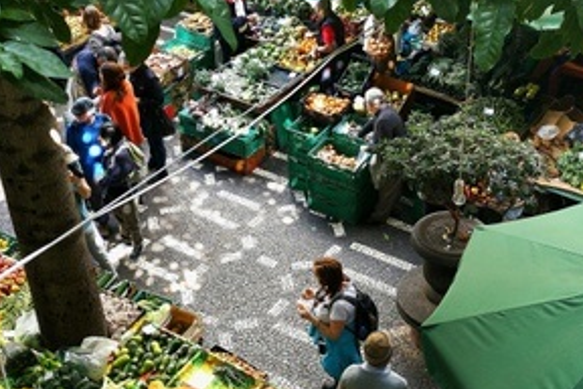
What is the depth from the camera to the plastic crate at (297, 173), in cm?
862.1
